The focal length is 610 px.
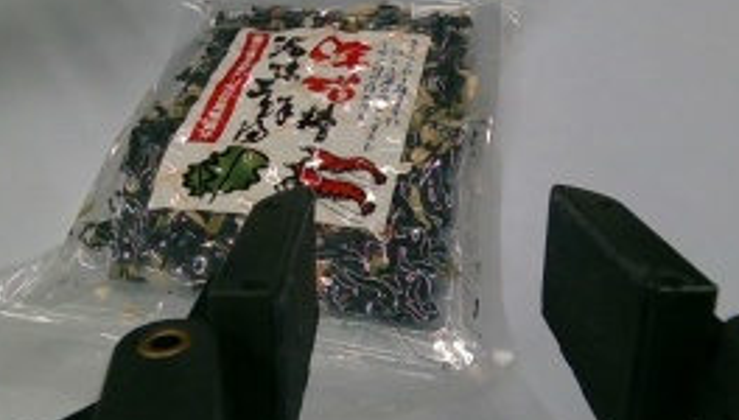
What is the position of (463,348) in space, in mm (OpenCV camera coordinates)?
(32, 47, 207)

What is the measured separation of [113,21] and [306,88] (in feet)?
0.524

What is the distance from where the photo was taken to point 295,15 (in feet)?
1.038

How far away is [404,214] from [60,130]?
18.6 centimetres

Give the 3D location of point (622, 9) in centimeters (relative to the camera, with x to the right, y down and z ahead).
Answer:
(13.4, -10.6, 31.6)

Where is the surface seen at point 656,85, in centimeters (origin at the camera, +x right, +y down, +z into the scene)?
(13.4, -5.8, 27.8)

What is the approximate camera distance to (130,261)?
0.235 metres

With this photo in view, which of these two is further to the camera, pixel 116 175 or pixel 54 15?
pixel 54 15

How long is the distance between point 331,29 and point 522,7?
0.335 ft

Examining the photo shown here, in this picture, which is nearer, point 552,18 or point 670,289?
point 670,289

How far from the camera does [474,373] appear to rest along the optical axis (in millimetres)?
201

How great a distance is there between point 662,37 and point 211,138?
0.224m

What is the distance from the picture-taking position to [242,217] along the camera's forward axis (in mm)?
233

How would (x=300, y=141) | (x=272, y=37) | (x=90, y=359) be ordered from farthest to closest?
(x=272, y=37) → (x=300, y=141) → (x=90, y=359)

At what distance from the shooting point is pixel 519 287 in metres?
0.219

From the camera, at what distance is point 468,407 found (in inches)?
7.66

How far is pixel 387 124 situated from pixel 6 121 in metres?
0.199

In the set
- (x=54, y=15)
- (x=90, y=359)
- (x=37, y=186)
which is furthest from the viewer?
(x=54, y=15)

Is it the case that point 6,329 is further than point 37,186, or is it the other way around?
point 37,186

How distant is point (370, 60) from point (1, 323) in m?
0.187

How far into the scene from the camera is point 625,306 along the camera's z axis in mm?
76

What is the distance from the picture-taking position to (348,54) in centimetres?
29.0

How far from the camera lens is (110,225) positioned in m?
0.245
